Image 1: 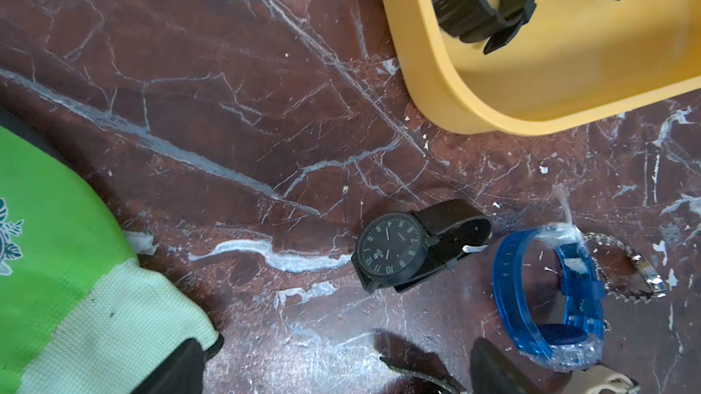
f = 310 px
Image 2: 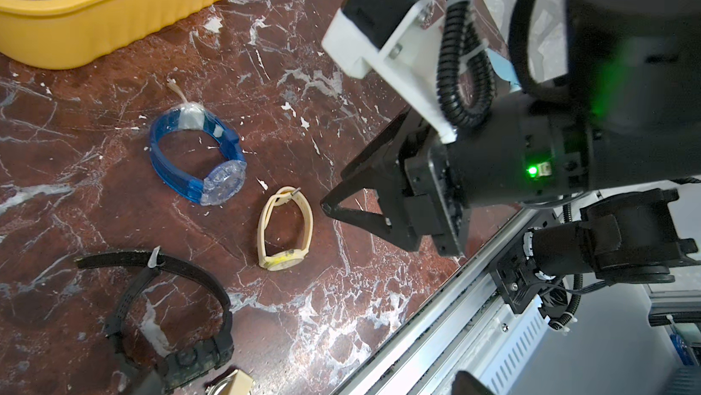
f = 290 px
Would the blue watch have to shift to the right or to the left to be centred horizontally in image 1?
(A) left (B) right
A
